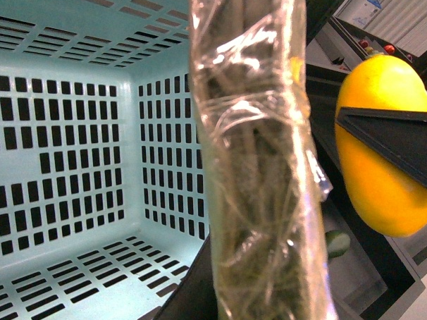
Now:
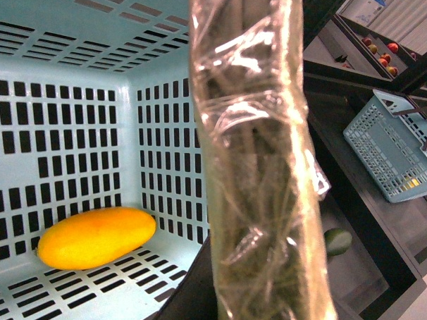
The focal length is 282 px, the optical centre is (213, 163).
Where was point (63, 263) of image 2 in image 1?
moved
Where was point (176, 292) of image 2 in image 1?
on the gripper
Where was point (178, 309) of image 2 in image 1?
on the gripper
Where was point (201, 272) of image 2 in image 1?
on the gripper
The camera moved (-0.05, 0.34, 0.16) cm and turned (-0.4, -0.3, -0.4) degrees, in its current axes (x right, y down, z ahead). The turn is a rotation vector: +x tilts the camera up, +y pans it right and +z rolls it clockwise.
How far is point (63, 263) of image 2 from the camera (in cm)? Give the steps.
Same point in image 1: it moved, so can't triangulate
Depth by eye ≈ 27.5 cm
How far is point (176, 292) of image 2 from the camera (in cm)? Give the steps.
Same point in image 1: it moves with the camera, so can't triangulate
Depth by eye ≈ 6.8 cm
